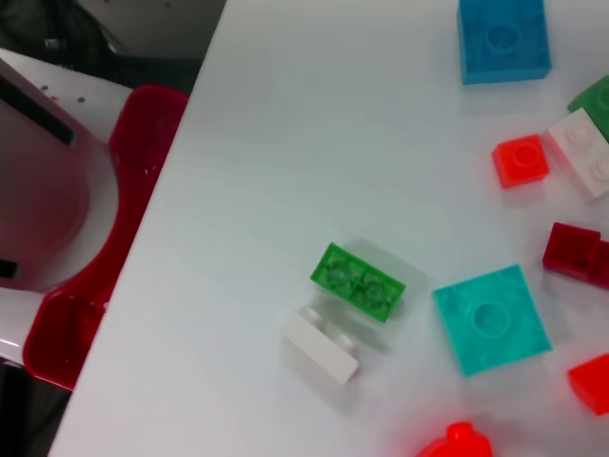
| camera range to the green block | 20.8 cm |
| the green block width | 1.6 cm |
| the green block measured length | 3.2 cm |
